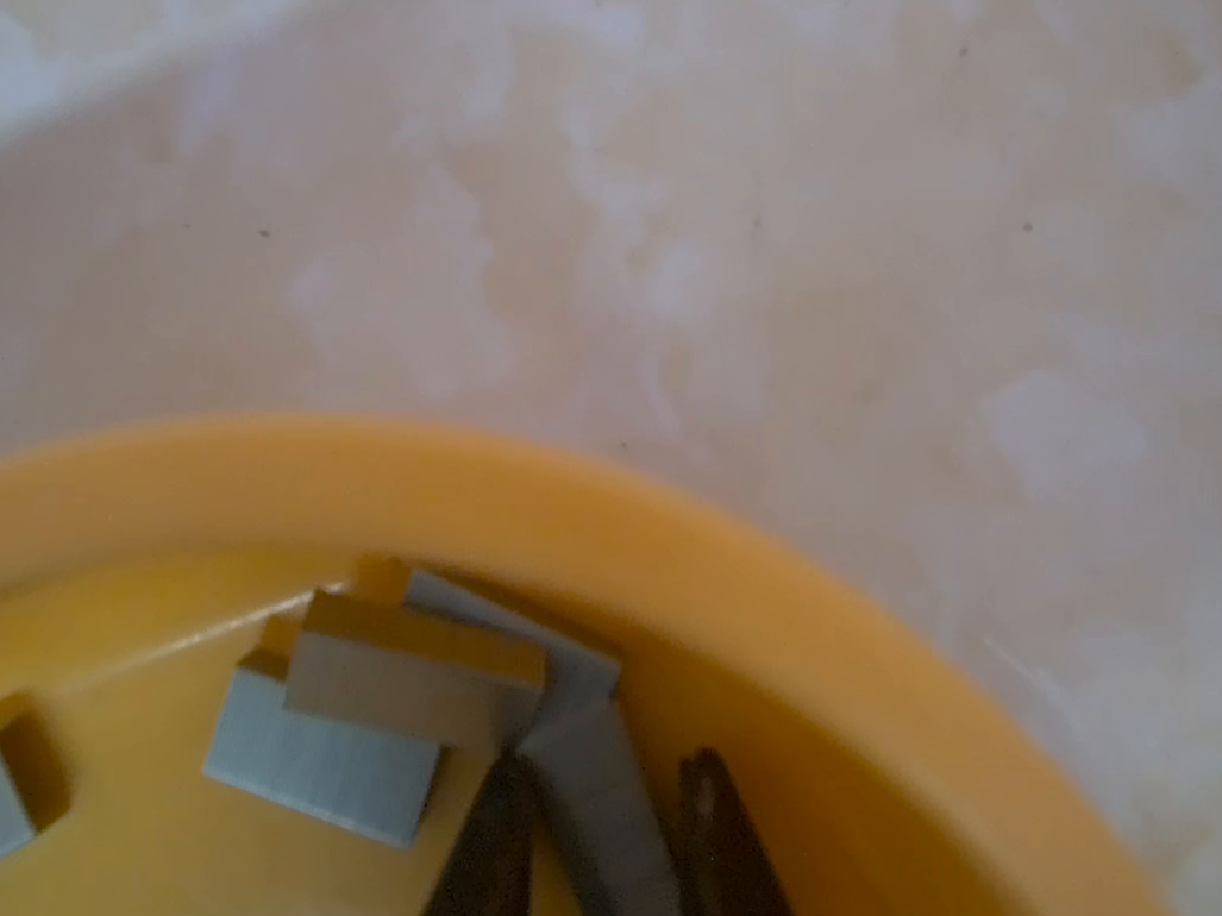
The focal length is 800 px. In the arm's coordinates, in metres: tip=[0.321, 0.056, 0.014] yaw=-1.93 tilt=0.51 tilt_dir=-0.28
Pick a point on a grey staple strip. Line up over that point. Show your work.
Grey staple strip: pixel (342, 771)
Going straight down, the gripper lands at: (593, 800)
Error right in the image: about -0.028 m
Error up in the image: about 0.006 m
Image right, in the arm's axes = (cos(yaw), sin(yaw)) = (cos(-1.93), sin(-1.93)) = (-0.352, -0.936)
Image up, in the arm's axes = (-sin(yaw), cos(yaw)) = (0.936, -0.352)
Move = error right * image right + error up * image up = -0.028 * (-0.352, -0.936) + 0.006 * (0.936, -0.352) = (0.015, 0.024) m
Target = tip + move = (0.321, 0.056) + (0.015, 0.024) = (0.336, 0.080) m
Distance to move = sqrt(0.015^2 + 0.024^2) = 0.028 m
Lined up already (within 0.02 m)? 0.028 >= 0.02, so no
